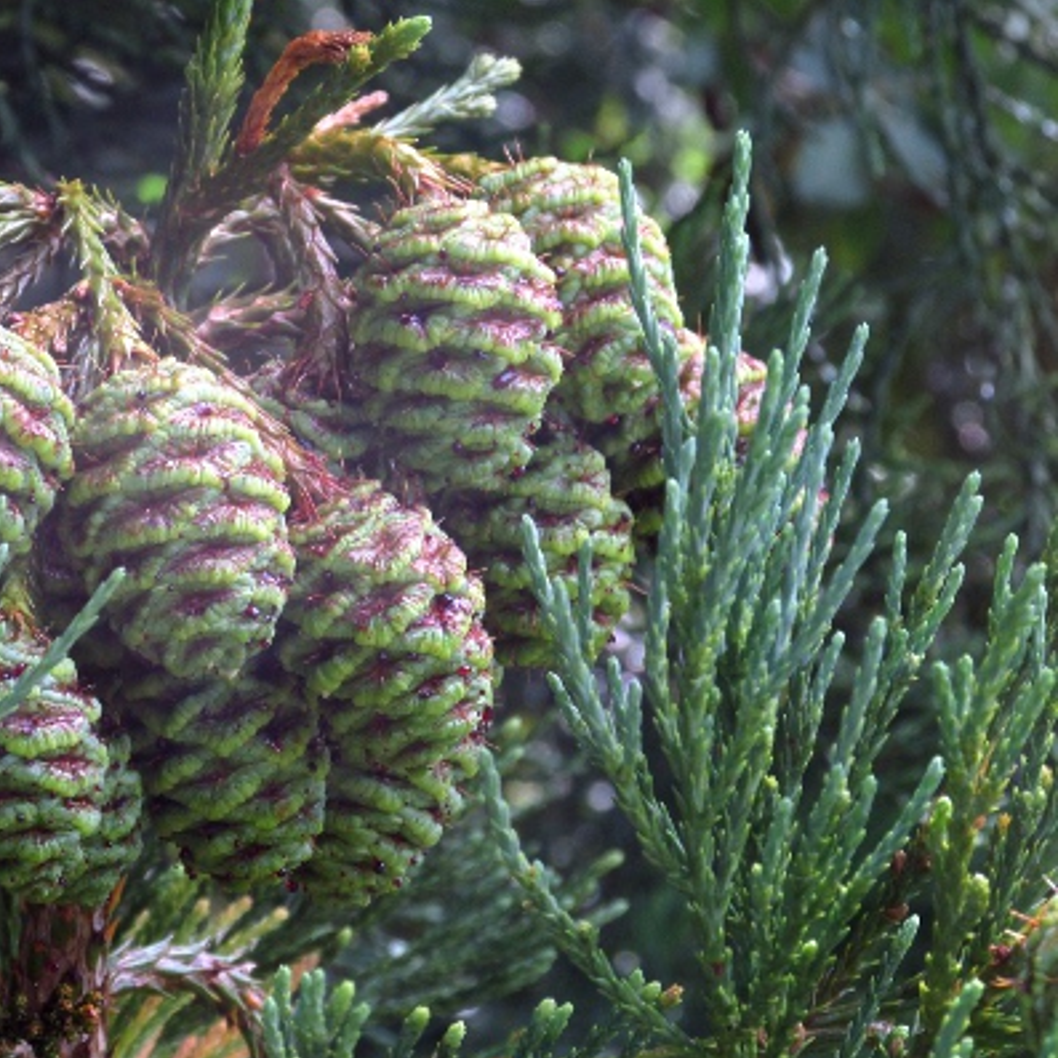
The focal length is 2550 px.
**Guess how far the spot at pixel <102, 582> is from the lens.
(A) 35 cm (B) 54 cm (C) 83 cm (D) 129 cm**
(A)

**Guess how far the spot at pixel <1014, 811> is from the lens.
(A) 35 cm (B) 67 cm**
(A)

**Guess how far the immature seed cone at pixel <385, 680> is from the lens.
(A) 35 cm (B) 7 cm (C) 12 cm (D) 20 cm**
(A)

**Guess how far the cluster of cones is from the lens.
(A) 58 cm (B) 34 cm**
(B)

**Guess how far the spot at pixel <414, 555> is from the lens.
(A) 23 cm (B) 34 cm (C) 15 cm**
(B)

